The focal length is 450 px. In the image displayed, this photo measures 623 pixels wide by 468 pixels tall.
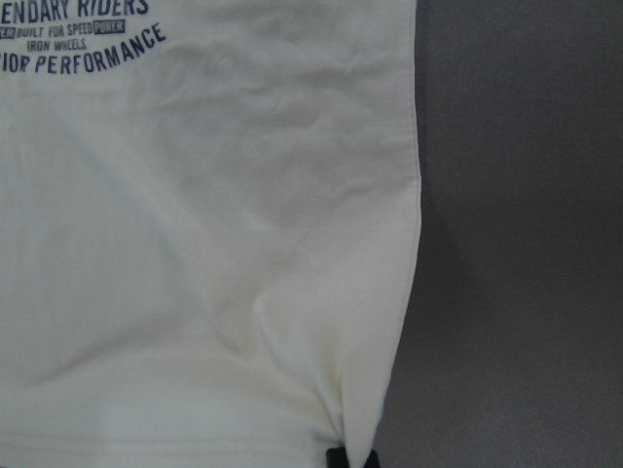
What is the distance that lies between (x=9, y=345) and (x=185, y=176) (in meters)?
0.144

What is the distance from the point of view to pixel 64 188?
0.252 m

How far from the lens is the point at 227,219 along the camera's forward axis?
23.8cm

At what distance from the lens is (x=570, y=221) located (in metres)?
0.211

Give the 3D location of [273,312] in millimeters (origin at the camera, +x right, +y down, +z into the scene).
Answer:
(-20, 40, 224)

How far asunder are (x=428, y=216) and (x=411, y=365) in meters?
0.075

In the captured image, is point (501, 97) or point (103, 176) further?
point (103, 176)

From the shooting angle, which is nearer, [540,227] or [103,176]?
[540,227]

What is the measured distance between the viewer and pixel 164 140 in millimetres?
241

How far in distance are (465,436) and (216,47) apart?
23.5cm

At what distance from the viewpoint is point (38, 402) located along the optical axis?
254 mm

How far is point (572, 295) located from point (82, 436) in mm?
266

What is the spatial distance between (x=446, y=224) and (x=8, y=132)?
249 millimetres

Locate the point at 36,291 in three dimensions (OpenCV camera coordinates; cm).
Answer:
(-15.7, 3.3, 25.6)

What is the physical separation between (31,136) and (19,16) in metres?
0.068

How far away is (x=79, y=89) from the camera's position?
0.248 metres

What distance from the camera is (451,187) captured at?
0.219 meters

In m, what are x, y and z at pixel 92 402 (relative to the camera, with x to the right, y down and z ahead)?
(-0.121, 0.093, 0.246)

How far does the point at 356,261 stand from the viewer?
224mm

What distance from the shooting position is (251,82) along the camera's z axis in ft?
0.759
